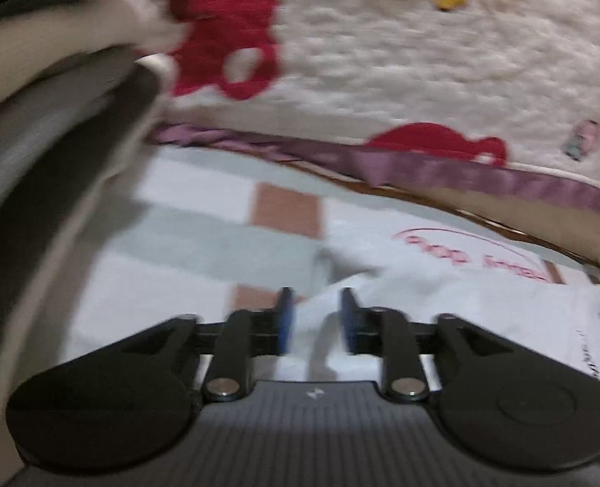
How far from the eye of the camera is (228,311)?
0.653ft

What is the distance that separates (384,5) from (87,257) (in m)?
0.328

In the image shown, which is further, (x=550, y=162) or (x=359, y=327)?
(x=550, y=162)

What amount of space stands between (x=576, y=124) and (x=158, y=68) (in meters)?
0.498

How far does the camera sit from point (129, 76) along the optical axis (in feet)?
0.645

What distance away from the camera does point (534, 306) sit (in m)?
0.291

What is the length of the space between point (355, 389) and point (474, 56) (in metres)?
0.333

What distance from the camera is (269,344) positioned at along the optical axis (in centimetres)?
9.4

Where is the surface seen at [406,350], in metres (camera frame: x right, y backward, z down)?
(0.028, -0.077, 0.028)

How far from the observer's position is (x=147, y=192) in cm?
25.0

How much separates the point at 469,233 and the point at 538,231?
0.557ft

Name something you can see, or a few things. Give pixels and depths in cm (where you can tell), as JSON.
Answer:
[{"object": "white T-shirt", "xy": [457, 298]}, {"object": "cream quilt", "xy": [416, 58], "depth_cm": 25.8}, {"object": "checked blanket", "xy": [209, 235], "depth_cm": 23.9}]

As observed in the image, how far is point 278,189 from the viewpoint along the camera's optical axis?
0.304 metres

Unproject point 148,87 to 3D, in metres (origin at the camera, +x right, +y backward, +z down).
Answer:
(-0.132, -0.227, -0.132)

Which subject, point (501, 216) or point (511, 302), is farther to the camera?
point (501, 216)

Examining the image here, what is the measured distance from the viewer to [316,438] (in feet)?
0.160

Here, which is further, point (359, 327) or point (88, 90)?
point (88, 90)

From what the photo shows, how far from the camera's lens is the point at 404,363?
0.232ft
